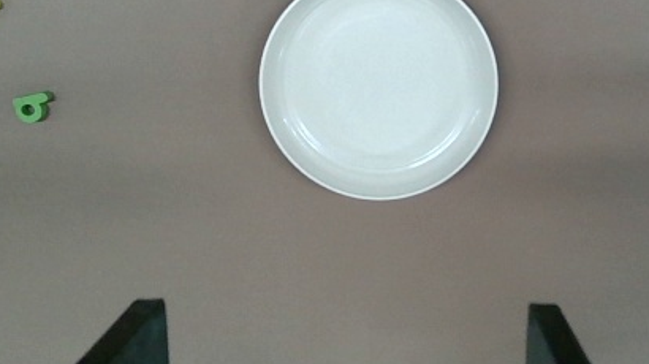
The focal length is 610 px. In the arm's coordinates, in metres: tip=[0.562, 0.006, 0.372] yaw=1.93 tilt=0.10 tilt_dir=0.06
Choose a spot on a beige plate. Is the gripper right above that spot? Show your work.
Beige plate: pixel (379, 81)
Spot straight below the gripper: (388, 74)
Error right in the picture: about -0.008 m
Error up in the picture: about -0.007 m
Picture right, in the arm's axes = (cos(yaw), sin(yaw)) = (cos(1.93), sin(1.93)) = (-0.352, 0.936)
Picture up, in the arm's axes = (-sin(yaw), cos(yaw)) = (-0.936, -0.352)
Move = error right * picture right + error up * picture up = -0.008 * (-0.352, 0.936) + (-0.007) * (-0.936, -0.352) = (0.009, -0.005) m
Target = tip + move = (0.562, 0.006) + (0.009, -0.005) = (0.571, 0.001) m
Distance to move = sqrt(0.009^2 + (-0.005)^2) = 0.010 m
Lined up (within 0.02 m)? 0.010 < 0.02, so yes
